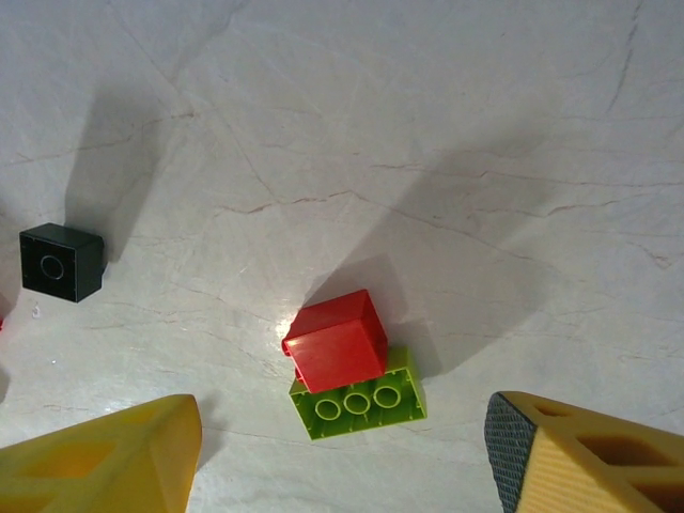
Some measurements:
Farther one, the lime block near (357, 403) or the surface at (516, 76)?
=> The lime block near (357, 403).
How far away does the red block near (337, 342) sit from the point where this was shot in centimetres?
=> 19.1 cm.
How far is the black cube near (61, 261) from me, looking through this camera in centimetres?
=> 20.9 cm.
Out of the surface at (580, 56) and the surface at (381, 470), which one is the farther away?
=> The surface at (381, 470).
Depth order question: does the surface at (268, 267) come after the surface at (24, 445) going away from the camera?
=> Yep.
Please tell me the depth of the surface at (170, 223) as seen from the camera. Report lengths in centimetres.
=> 21.8 cm.
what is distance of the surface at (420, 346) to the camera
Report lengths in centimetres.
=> 22.0 cm.
